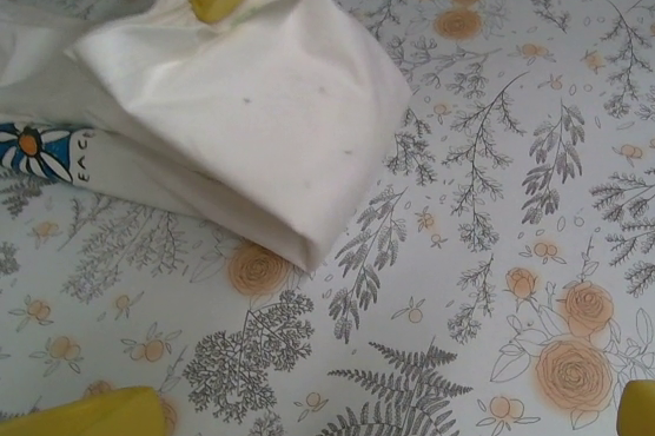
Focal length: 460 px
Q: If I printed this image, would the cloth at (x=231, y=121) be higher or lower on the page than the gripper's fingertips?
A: Higher
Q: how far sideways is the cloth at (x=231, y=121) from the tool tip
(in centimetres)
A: Left 7.8 centimetres
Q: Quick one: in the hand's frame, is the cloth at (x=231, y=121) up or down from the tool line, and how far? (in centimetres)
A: Up 2.3 centimetres
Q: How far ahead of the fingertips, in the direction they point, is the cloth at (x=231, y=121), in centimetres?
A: About 16.4 centimetres
